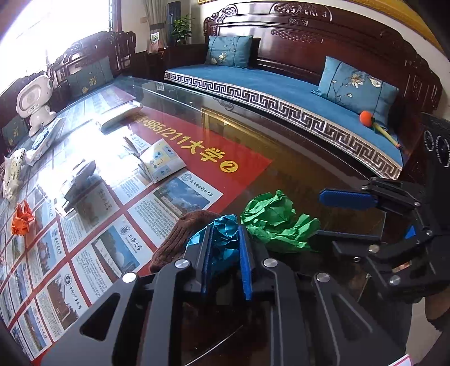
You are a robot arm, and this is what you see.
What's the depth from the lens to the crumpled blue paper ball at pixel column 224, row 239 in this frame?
It's roughly 12.3 centimeters from the lens.
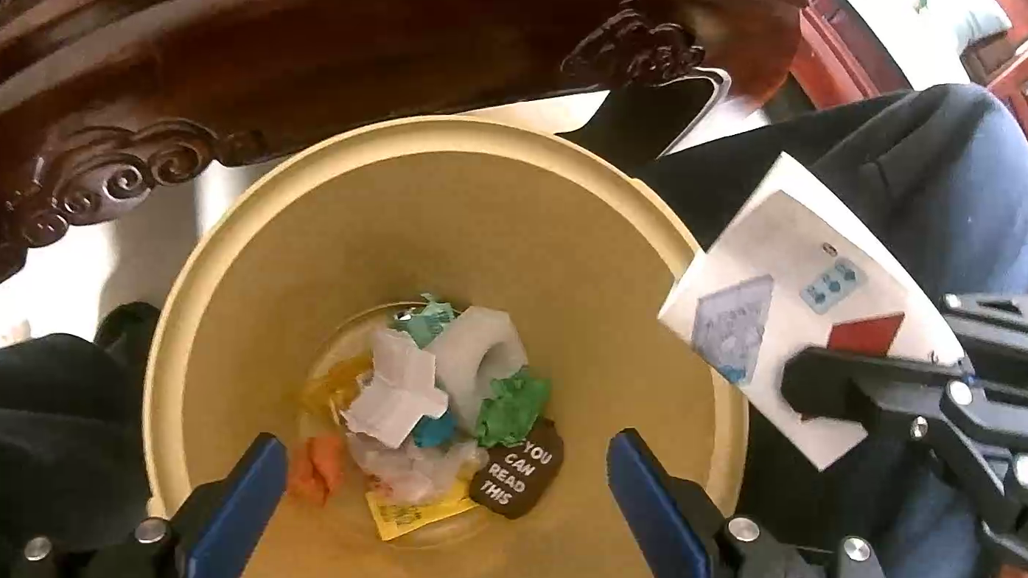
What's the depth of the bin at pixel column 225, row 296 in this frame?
It's roughly 18.4 centimeters from the lens.
